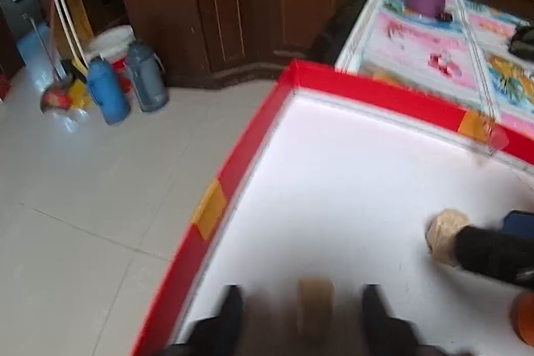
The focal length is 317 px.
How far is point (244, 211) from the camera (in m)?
0.16
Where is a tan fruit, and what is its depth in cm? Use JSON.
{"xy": [315, 310], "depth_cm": 11.9}
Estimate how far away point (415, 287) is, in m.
0.14
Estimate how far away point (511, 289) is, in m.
0.14
